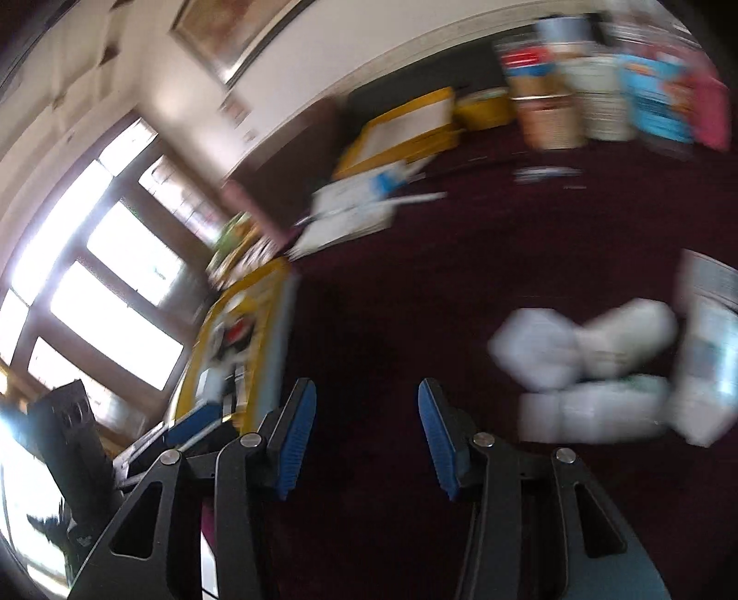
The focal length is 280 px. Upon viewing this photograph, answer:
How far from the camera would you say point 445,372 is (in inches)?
7.98

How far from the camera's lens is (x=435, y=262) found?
0.906 feet

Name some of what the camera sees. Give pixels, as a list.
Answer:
- large bright window (92,300)

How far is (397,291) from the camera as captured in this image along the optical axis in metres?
0.285

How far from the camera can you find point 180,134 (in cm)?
221.6

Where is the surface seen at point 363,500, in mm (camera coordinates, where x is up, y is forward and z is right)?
(-138, 173, -3)

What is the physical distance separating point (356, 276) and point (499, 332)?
19.2 centimetres

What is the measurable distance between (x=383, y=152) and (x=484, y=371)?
0.410 m

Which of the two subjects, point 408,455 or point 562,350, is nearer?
point 562,350

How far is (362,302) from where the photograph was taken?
12.04 inches

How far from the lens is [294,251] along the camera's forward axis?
1.581ft

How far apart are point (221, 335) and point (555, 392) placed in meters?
0.421

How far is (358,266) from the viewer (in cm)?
35.2

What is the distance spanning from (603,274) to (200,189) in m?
3.641

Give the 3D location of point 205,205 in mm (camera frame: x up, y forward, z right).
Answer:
(1248, 2798, -1939)

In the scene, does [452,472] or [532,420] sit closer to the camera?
[452,472]

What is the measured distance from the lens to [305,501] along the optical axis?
19.5 centimetres

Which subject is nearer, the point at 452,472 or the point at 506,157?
the point at 452,472
